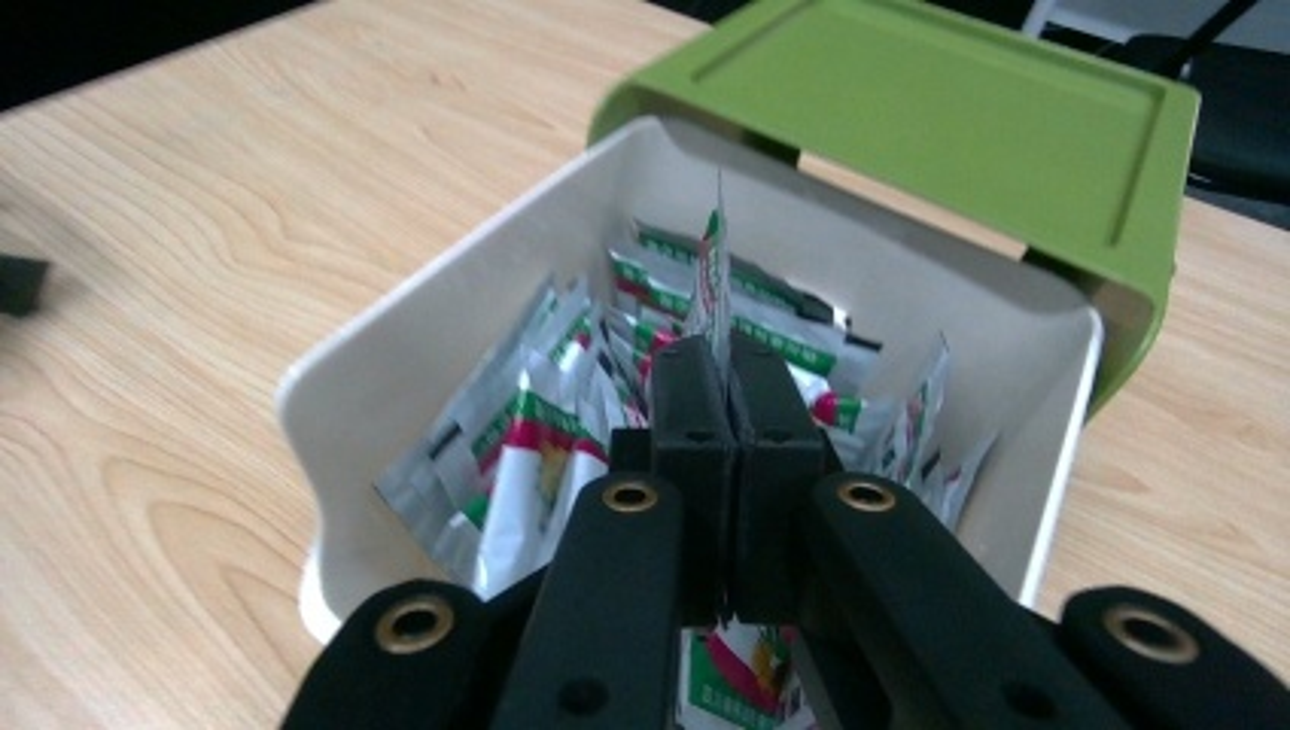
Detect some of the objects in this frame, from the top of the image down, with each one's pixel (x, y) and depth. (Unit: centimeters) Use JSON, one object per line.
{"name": "black chair", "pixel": [1242, 138], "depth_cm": 81.3}
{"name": "green plastic lid", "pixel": [1081, 159], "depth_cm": 18.1}
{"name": "white plastic container", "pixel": [1023, 342], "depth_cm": 16.6}
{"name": "black plastic part", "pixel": [692, 442], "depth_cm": 9.9}
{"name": "black plastic part", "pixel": [783, 454], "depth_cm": 9.7}
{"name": "black plastic part", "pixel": [600, 640], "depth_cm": 6.7}
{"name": "black plastic part", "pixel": [944, 646], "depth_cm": 6.5}
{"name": "black plastic part", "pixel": [1154, 658], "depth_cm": 6.5}
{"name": "black plastic part", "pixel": [354, 682], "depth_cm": 6.3}

